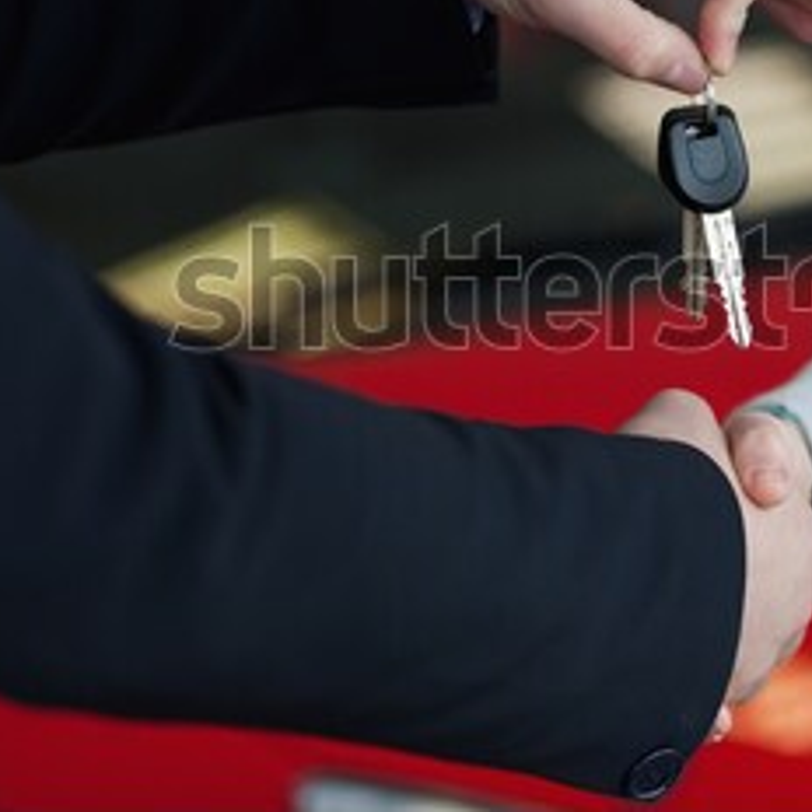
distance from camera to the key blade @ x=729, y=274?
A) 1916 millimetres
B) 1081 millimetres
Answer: B)
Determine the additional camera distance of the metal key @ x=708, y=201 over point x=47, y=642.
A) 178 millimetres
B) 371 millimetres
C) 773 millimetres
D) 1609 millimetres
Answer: A)
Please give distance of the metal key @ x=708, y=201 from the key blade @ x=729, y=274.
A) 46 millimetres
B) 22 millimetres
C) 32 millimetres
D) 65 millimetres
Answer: C)
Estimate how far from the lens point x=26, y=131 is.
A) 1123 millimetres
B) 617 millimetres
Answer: A)
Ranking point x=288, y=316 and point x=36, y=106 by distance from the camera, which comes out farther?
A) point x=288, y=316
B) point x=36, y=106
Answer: A)
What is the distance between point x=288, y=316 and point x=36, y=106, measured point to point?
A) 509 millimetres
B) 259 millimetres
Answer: A)
